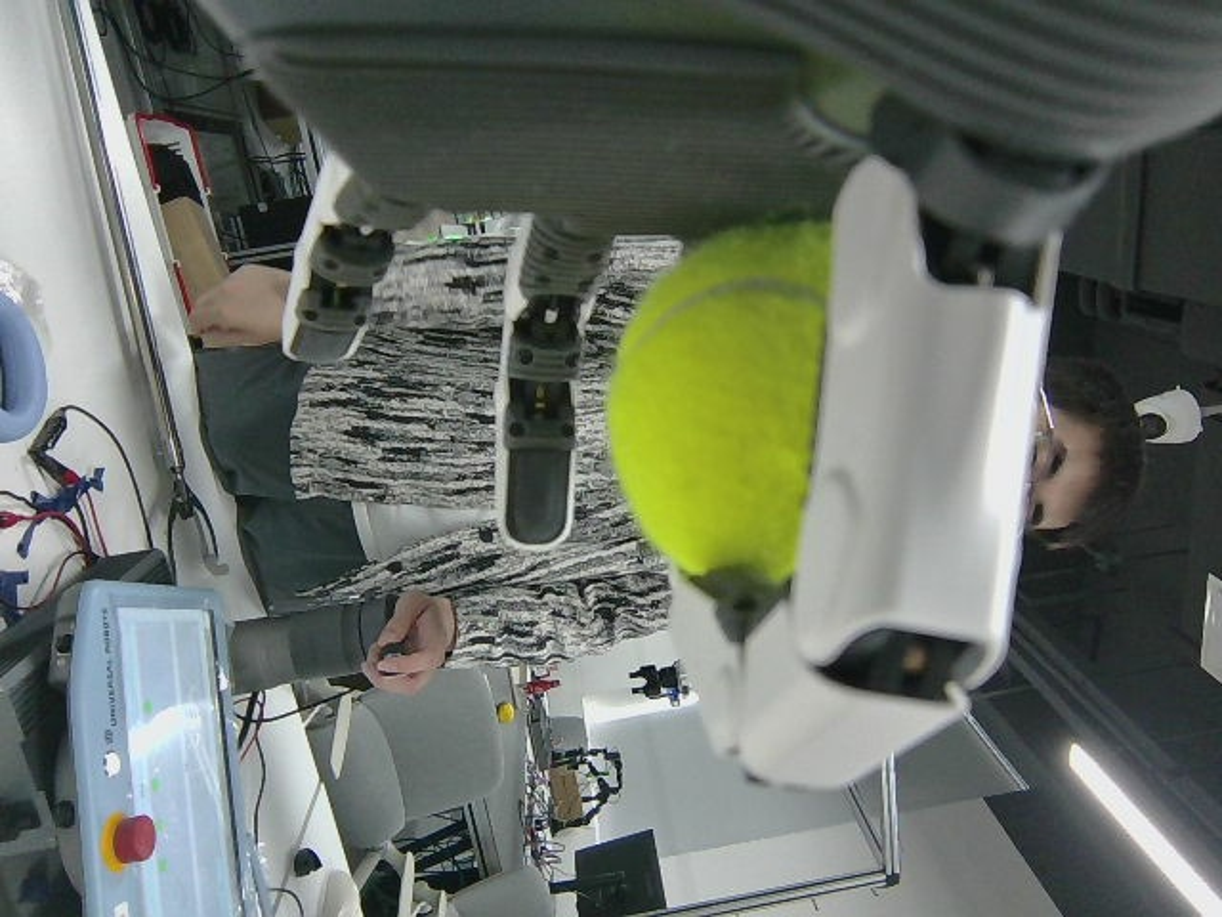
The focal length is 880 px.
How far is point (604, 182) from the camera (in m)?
0.096
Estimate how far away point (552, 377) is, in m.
0.209
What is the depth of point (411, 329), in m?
1.045
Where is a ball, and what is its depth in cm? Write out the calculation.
Location: (715, 381)
Endpoints: (694, 575), (729, 231)
Apparent span = √((729 − 694)² + (575 − 231)²) = 346 px
Actual span ≈ 4.3 cm
Depth = focal length × actual span ÷ apparent span = 880 × 4.3 ÷ 346 = 10.9 cm
